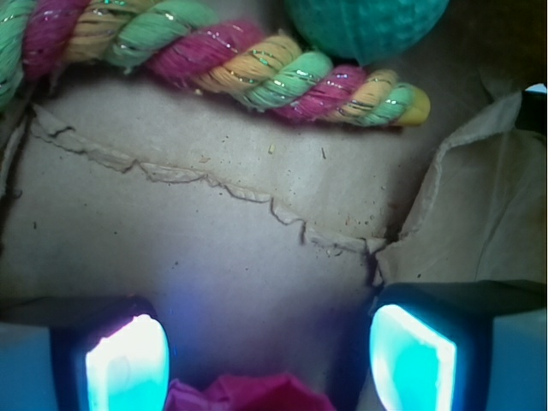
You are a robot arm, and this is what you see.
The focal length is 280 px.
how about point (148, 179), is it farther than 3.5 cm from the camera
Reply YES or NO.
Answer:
YES
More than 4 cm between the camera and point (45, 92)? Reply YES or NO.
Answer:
YES
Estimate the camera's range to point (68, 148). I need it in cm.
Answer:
Around 6.3 cm
